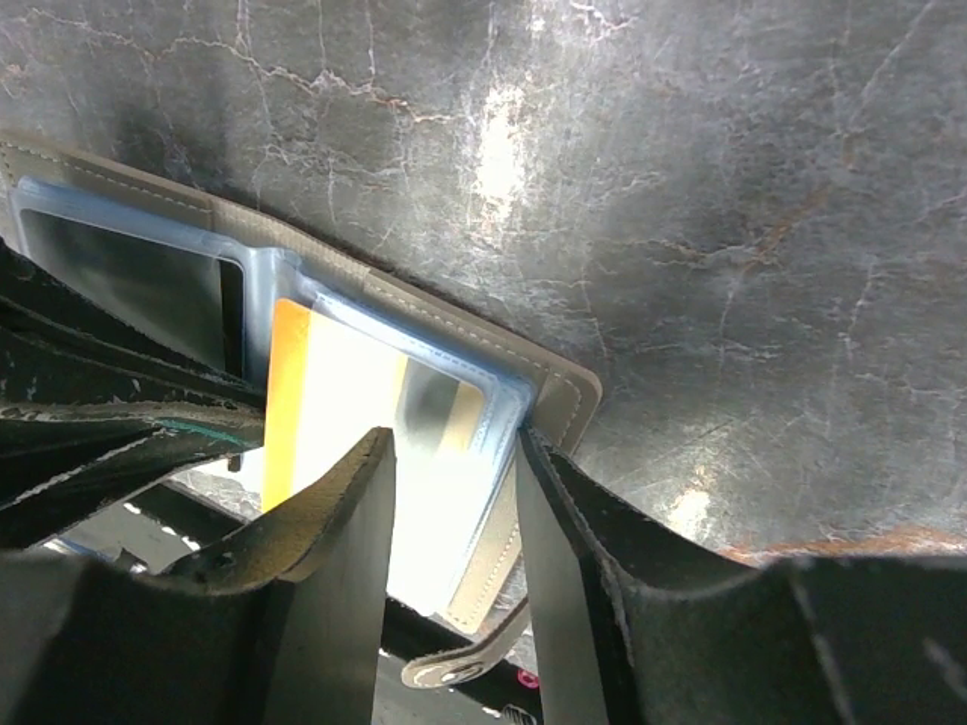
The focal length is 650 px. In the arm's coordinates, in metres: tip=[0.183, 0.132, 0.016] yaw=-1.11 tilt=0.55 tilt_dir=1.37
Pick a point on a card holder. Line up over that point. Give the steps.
Card holder: pixel (565, 399)
Spot straight below the gripper: (473, 419)
Gap right in the image ≈ 0.022 m
Gap up in the image ≈ 0.010 m
Image right, in the arm's axes = (cos(yaw), sin(yaw)) = (cos(-1.11), sin(-1.11)) = (0.445, -0.896)
Image up, in the arm's axes = (-sin(yaw), cos(yaw)) = (0.896, 0.445)
Move = gap right × image right + gap up × image up = 0.022 × (0.445, -0.896) + 0.010 × (0.896, 0.445) = (0.019, -0.015) m
New position = tip + move = (0.183, 0.132) + (0.019, -0.015) = (0.202, 0.117) m
Distance to move = √(0.019² + (-0.015)²) = 0.024 m
Lined up before moving (within 0.02 m)? 0.024 ≥ 0.02, so no
